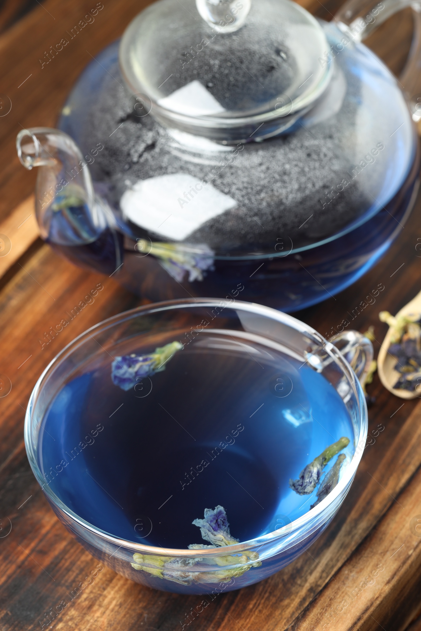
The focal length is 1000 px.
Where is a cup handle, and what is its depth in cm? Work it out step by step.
Location: (355, 352)
Edges: (343, 331), (367, 373)
Span in pixels = √((367 − 343)² + (373 − 331)²) = 48 px
Real span ≈ 1.5 cm
Distance = focal length × real span / span in pixels = 1000 × 1.5 / 48 = 31.2 cm
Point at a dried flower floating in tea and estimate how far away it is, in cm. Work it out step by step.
Location: (216, 539)
Edges: (134, 568), (255, 552)
Span in pixels = √((255 − 134)² + (568 − 552)²) = 122 px
Real span ≈ 3.2 cm
Distance = focal length × real span / span in pixels = 1000 × 3.2 / 122 = 26.2 cm
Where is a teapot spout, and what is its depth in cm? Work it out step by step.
Location: (60, 187)
Edges: (38, 127), (83, 243)
Span in pixels = √((83 − 38)² + (243 − 127)²) = 124 px
Real span ≈ 4.1 cm
Distance = focal length × real span / span in pixels = 1000 × 4.1 / 124 = 33.1 cm
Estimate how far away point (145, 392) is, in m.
0.307
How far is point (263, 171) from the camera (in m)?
0.316
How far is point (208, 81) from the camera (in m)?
0.314
